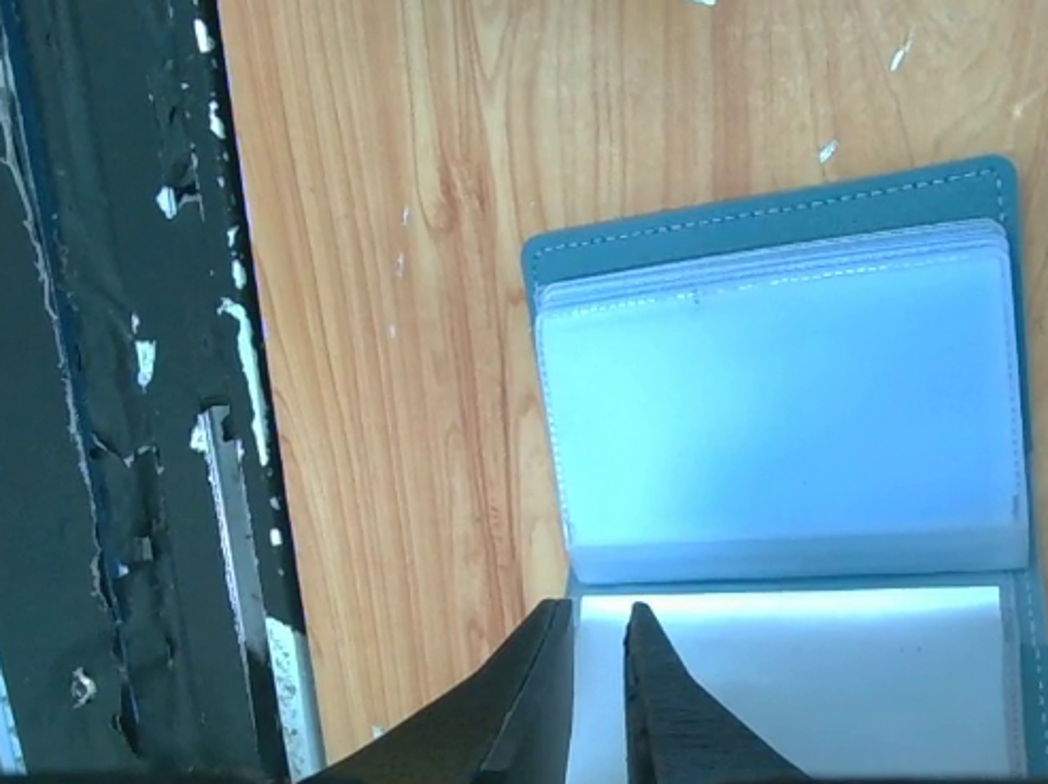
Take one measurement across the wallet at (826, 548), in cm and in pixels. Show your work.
Actual size ≈ 9.7 cm
Edges: (571, 569), (1035, 531)
Size in pixels = √((1035 − 571)² + (569 − 531)²) = 466 px
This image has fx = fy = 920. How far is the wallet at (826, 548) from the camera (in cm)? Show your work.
Depth = focal length × actual size ÷ size in pixels = 920 × 9.7 ÷ 466 = 19.2 cm
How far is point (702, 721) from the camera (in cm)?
9.4
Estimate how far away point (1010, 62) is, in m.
0.172
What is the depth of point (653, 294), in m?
0.188
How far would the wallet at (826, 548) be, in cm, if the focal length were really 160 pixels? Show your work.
Depth = focal length × actual size ÷ size in pixels = 160 × 9.7 ÷ 466 = 3.3 cm
